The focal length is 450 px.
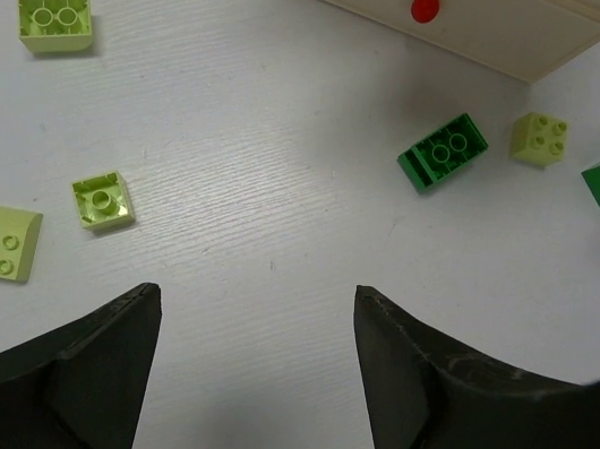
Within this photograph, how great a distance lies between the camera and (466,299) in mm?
343

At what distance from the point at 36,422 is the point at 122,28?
0.325 m

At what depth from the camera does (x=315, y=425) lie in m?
0.310

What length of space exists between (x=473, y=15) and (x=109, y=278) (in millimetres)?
322

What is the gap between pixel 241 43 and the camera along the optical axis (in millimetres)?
342

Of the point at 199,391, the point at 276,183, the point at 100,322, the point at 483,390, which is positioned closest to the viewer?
the point at 483,390

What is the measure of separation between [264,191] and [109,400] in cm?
23.7

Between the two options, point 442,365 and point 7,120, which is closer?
point 442,365

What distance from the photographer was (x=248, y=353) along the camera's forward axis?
0.309 meters

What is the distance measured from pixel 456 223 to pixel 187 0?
0.268m

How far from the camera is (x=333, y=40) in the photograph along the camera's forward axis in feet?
1.166

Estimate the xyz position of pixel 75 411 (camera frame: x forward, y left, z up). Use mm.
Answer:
(84, 45, -37)

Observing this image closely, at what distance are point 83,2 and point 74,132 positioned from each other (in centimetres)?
9.1

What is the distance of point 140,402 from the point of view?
0.126m

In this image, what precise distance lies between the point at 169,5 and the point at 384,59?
0.560 feet

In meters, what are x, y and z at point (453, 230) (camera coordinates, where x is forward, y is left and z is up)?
(0.350, -0.118, -0.005)

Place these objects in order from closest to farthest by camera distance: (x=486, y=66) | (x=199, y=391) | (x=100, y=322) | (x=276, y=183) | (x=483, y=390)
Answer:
(x=483, y=390), (x=100, y=322), (x=199, y=391), (x=276, y=183), (x=486, y=66)

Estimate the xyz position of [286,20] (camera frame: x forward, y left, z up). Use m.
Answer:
(0.351, 0.010, 0.158)

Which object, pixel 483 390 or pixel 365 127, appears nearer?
pixel 483 390

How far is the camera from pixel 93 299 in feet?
0.969

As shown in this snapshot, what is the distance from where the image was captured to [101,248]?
11.86 inches

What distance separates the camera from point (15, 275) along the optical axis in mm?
272

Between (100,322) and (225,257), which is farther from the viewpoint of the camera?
(225,257)
